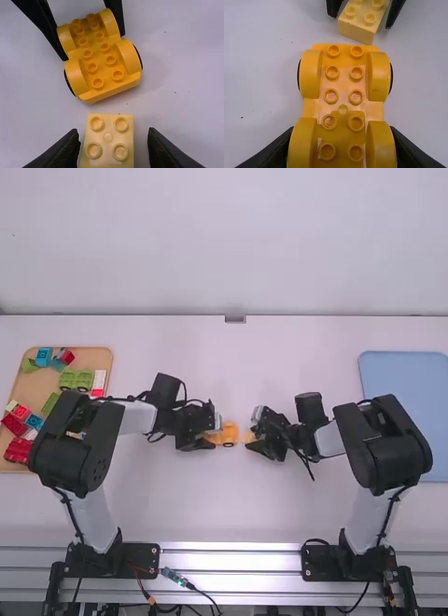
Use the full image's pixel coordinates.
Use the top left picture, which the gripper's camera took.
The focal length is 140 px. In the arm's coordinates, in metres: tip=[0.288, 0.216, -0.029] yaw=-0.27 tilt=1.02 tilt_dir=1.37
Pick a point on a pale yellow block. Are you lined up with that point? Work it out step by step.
Pale yellow block: pixel (108, 137)
Going straight down, the gripper lands at: (113, 135)
Error right in the picture ≈ -0.002 m
Error up in the picture ≈ -0.003 m
Picture right, in the arm's axes = (cos(yaw), sin(yaw)) = (cos(-0.27), sin(-0.27)) = (0.964, -0.267)
Picture up, in the arm's axes = (-sin(yaw), cos(yaw)) = (0.267, 0.964)
Move = error right * picture right + error up * picture up = -0.002 * (0.964, -0.267) + (-0.003) * (0.267, 0.964) = (-0.003, -0.002) m
Target = tip + move = (0.288, 0.216) + (-0.003, -0.002) = (0.285, 0.214) m
Length of the move = sqrt((-0.003)^2 + (-0.002)^2) = 0.004 m
Lined up (within 0.02 m)? 0.004 < 0.02, so yes
